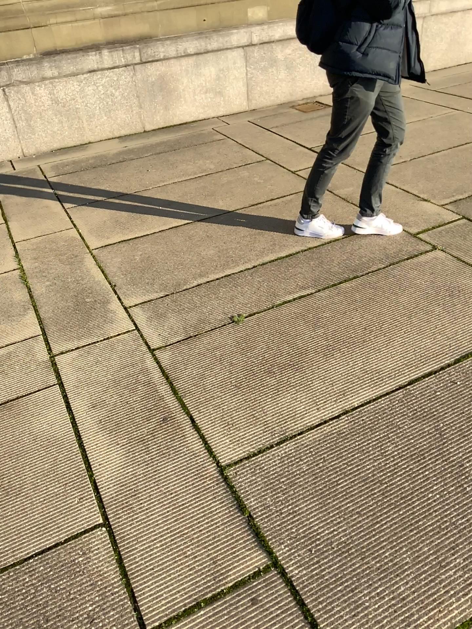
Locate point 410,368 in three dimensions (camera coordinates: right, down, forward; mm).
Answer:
(710, 246, 2100)

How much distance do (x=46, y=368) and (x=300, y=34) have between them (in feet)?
6.24

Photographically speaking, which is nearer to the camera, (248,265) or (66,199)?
(248,265)

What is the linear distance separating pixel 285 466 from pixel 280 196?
2.29m

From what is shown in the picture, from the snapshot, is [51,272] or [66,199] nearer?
[51,272]

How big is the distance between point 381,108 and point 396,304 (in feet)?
3.45

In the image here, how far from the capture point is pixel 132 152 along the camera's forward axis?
4.79 m

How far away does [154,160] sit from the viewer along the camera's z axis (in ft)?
14.8

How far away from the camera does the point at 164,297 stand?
2.68m

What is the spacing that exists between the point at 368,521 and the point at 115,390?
1091 mm

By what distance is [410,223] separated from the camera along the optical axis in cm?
316

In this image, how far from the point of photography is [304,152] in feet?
14.3

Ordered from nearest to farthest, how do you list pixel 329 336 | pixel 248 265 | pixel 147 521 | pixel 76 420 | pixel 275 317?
pixel 147 521
pixel 76 420
pixel 329 336
pixel 275 317
pixel 248 265

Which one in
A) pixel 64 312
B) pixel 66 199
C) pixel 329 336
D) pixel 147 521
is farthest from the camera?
pixel 66 199

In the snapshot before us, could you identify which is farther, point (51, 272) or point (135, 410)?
point (51, 272)

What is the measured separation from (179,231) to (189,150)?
1.65 meters

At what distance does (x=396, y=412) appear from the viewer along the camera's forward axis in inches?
75.1

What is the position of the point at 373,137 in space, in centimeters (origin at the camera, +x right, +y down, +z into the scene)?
(78, -96, 293)

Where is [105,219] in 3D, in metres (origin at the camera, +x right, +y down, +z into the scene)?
(-0.88, -0.61, 3.56)

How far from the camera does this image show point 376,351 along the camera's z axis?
220cm

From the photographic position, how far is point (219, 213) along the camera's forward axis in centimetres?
350

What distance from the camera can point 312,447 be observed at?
5.92ft

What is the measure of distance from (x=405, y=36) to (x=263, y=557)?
2334 millimetres
